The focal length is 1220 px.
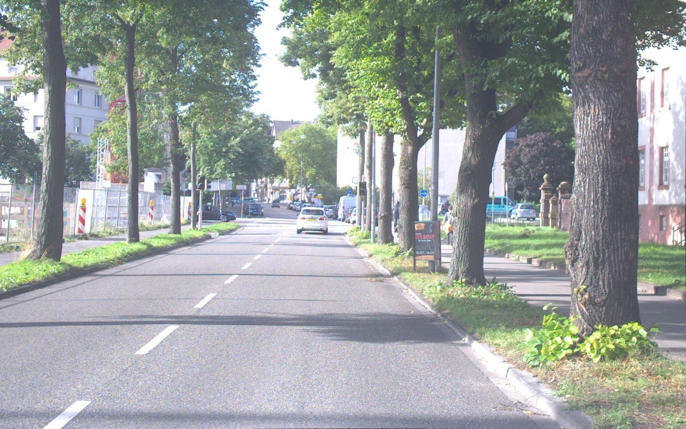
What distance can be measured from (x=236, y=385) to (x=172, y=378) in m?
0.68

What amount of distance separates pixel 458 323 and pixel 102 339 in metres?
4.80

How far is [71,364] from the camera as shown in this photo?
1190cm

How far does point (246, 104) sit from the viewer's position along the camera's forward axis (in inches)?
2130

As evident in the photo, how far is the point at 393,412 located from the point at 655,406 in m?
1.95

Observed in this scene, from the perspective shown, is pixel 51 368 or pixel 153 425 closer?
pixel 153 425

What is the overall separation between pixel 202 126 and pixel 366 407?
4346cm

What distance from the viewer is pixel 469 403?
9.94 metres

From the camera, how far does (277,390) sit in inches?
409

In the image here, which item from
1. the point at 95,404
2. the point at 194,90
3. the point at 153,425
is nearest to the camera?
the point at 153,425

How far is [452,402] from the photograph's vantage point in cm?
986

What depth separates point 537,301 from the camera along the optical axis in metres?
20.3

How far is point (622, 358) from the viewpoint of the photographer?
10330 millimetres

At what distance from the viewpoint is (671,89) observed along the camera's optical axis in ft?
172

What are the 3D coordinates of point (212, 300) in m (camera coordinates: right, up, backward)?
(-2.11, -1.48, -20.18)

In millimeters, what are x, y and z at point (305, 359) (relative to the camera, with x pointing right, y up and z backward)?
(-361, -1511, -12484)

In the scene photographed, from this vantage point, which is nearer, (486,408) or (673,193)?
(486,408)

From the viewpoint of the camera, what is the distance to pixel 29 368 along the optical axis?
11569 millimetres

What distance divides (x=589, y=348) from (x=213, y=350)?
4376 mm

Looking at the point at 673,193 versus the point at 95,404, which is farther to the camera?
the point at 673,193

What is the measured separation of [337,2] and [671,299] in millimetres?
12260

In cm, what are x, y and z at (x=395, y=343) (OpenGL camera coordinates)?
(64, -154, -1425)

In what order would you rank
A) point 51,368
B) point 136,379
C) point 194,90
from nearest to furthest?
point 136,379
point 51,368
point 194,90
